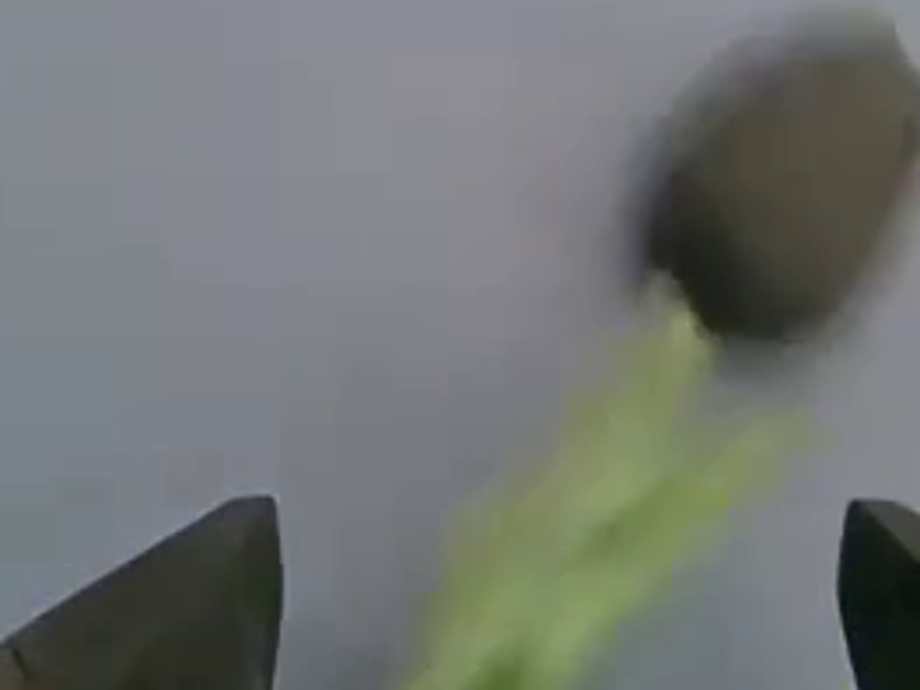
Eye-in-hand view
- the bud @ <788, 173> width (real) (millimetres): 47
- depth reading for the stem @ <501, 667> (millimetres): 158
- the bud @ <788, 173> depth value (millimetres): 163
